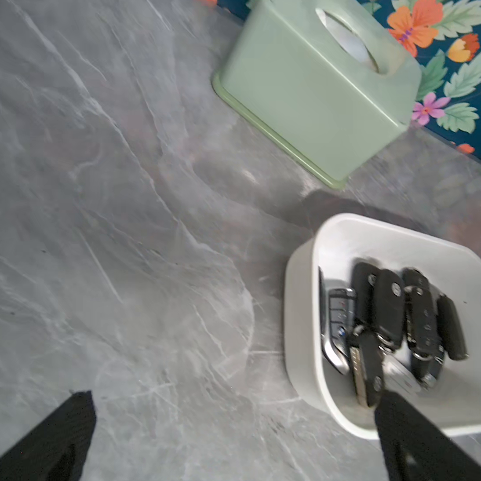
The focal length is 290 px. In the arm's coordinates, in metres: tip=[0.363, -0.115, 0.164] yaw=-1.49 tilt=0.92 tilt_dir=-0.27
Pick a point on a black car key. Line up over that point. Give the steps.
Black car key: pixel (388, 293)
Spot straight below the gripper: (160, 382)
Offset right in the picture ~ 0.215 m
Offset up in the picture ~ 0.072 m
Picture right, in the arm's axes = (cos(yaw), sin(yaw)) = (cos(-1.49), sin(-1.49)) = (0.081, -0.997)
Picture up, in the arm's axes = (-sin(yaw), cos(yaw)) = (0.997, 0.081)
Move = offset right * picture right + offset up * picture up = 0.215 * (0.081, -0.997) + 0.072 * (0.997, 0.081) = (0.089, -0.209) m
Goal = tip + move = (0.363, -0.115) + (0.089, -0.209) = (0.452, -0.324) m
Distance to move = sqrt(0.089**2 + (-0.209)**2) = 0.227 m
Lined up already (within 0.02 m)? 0.227 >= 0.02, so no
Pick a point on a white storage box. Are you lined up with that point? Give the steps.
White storage box: pixel (470, 403)
Spot straight below the gripper: (160, 382)
Offset right in the picture ~ 0.301 m
Offset up in the picture ~ -0.025 m
Picture right, in the arm's axes = (cos(yaw), sin(yaw)) = (cos(-1.49), sin(-1.49)) = (0.081, -0.997)
Picture up, in the arm's axes = (-sin(yaw), cos(yaw)) = (0.997, 0.081)
Move = offset right * picture right + offset up * picture up = 0.301 * (0.081, -0.997) + (-0.025) * (0.997, 0.081) = (-0.001, -0.302) m
Goal = tip + move = (0.363, -0.115) + (-0.001, -0.302) = (0.362, -0.417) m
Distance to move = sqrt((-0.001)**2 + (-0.302)**2) = 0.302 m
Lined up (within 0.02 m)? 0.302 >= 0.02, so no
